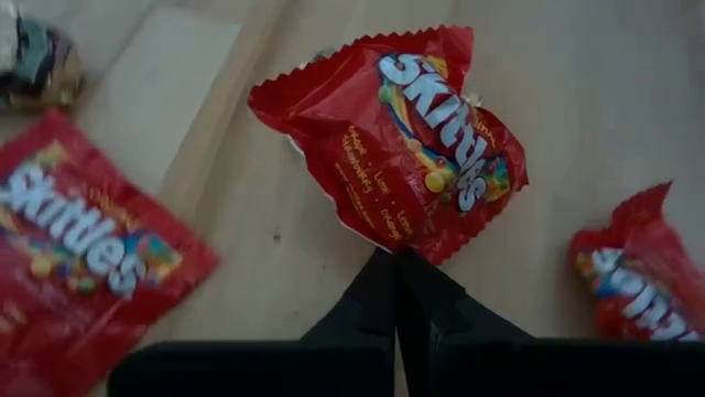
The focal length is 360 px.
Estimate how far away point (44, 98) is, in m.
0.129
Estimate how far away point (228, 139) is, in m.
0.140
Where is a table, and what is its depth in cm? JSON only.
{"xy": [596, 99], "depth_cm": 16.6}
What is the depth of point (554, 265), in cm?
13.1
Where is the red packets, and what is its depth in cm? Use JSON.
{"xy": [408, 139], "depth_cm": 9.6}
